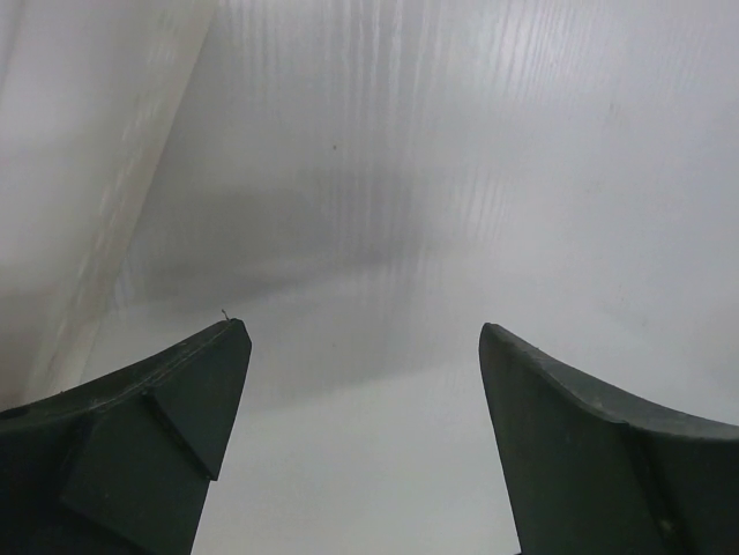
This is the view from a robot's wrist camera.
the surface at (x=216, y=337) observed depth - 13 cm
closest between the surface at (x=529, y=250) and the surface at (x=470, y=154) - the surface at (x=470, y=154)
the surface at (x=395, y=76) depth - 16 cm
